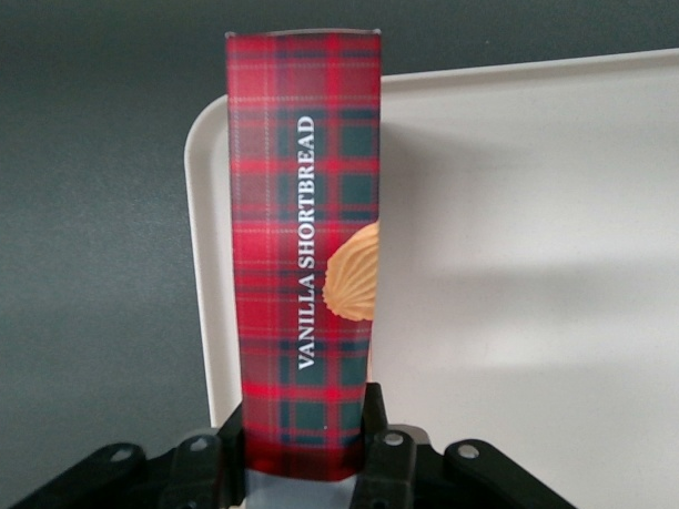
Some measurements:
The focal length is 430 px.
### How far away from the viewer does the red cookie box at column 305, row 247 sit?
The range from the camera to the red cookie box at column 305, row 247 is 12.5cm.

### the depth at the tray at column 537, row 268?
The tray at column 537, row 268 lies at roughly 22.8cm from the camera.

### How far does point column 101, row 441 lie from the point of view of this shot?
From the viewpoint of this photo, point column 101, row 441 is 23.6cm away.

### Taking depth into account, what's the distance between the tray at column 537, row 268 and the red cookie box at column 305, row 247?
distance from the tray at column 537, row 268 to the red cookie box at column 305, row 247 is roughly 15.5cm

